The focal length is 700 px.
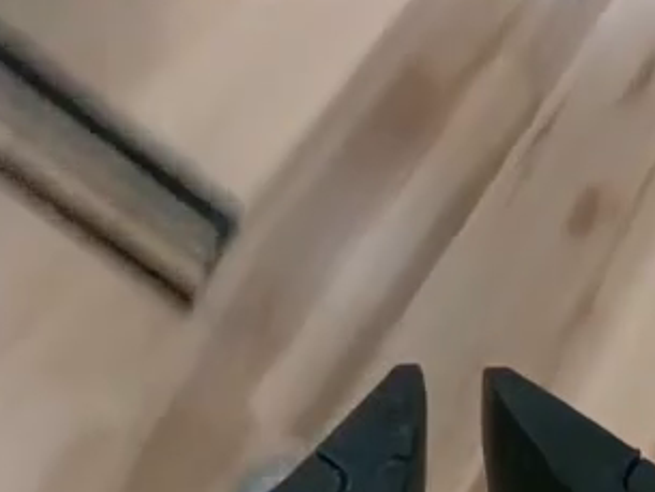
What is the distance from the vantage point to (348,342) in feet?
1.277

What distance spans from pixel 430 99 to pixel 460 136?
0.097ft

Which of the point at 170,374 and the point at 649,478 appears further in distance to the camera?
the point at 170,374

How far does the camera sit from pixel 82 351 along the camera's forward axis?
1.162 feet

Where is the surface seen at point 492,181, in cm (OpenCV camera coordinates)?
(10.5, -4.1, 43.7)

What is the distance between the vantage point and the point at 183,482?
1.151 feet

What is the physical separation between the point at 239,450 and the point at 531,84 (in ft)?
0.977

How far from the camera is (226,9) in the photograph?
255 mm

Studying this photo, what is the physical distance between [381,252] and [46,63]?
8.68 inches

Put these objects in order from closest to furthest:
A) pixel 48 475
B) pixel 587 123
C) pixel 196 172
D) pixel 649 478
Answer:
pixel 649 478 → pixel 196 172 → pixel 48 475 → pixel 587 123

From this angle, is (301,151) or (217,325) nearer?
(301,151)

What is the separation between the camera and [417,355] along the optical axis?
0.397 m

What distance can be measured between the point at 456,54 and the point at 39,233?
271 millimetres

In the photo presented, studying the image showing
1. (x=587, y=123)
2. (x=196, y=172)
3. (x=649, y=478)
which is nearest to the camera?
(x=649, y=478)

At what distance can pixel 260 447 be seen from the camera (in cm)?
36.4

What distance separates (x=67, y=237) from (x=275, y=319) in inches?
4.48

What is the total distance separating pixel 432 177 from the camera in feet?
1.401

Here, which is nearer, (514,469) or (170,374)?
(514,469)

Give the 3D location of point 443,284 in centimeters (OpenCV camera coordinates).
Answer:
(7.0, 2.3, 41.2)

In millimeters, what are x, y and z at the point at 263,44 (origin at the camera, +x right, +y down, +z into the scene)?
(-22, -72, 255)

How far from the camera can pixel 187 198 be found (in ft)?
0.759

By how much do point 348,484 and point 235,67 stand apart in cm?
20.6

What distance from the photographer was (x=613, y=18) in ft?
1.614
